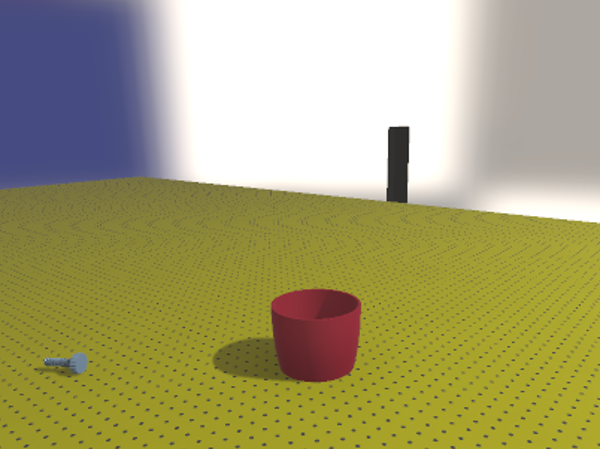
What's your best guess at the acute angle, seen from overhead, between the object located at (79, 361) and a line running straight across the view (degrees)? 10
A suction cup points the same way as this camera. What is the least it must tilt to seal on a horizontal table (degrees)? 79
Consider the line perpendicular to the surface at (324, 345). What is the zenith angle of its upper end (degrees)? 86
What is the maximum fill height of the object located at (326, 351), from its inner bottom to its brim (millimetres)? 33
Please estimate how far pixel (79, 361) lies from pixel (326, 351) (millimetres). 145
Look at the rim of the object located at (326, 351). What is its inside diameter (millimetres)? 49
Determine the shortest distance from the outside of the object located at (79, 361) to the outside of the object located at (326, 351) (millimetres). 112
